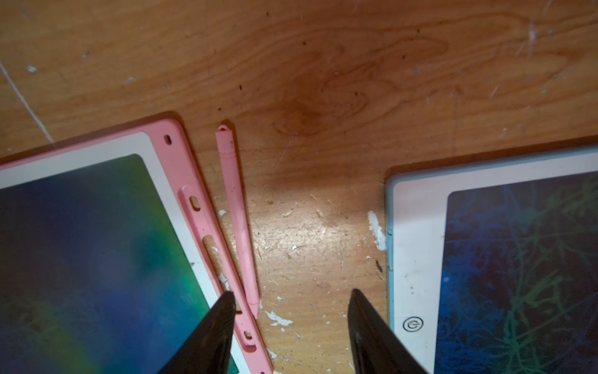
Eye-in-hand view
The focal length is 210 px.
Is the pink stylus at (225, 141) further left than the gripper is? yes
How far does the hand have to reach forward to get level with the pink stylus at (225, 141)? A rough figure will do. around 4 cm
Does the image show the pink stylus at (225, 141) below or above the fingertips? above
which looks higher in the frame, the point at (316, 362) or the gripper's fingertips the gripper's fingertips
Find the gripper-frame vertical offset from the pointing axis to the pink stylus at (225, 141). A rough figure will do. 6 cm up
